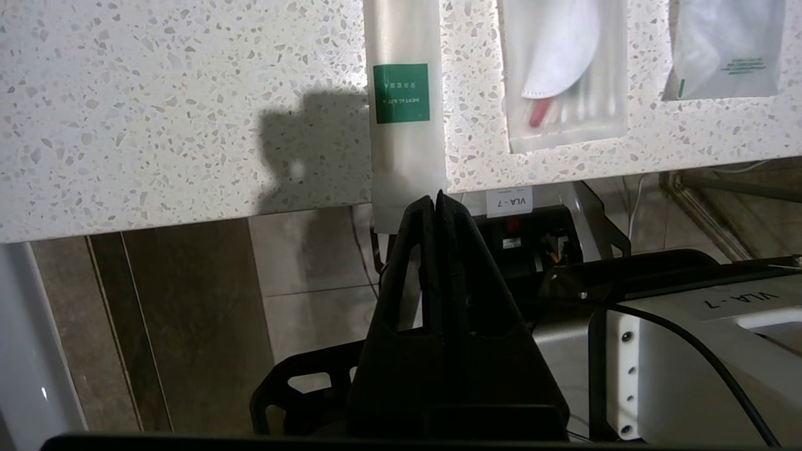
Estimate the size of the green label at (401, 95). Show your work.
Real size: about 2.7 cm
Edges: (400, 64), (403, 121)
Size in the image = sqrt((403 - 400)^2 + (121 - 64)^2) = 57 px
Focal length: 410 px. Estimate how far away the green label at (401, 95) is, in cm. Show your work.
Depth = focal length * real size / size in the image = 410 * 2.7 / 57 = 19.4 cm
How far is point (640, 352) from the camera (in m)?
0.346
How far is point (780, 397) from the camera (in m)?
0.231
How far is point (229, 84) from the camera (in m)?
0.207
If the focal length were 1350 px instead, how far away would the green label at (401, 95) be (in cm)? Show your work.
Depth = focal length * real size / size in the image = 1350 * 2.7 / 57 = 63.9 cm
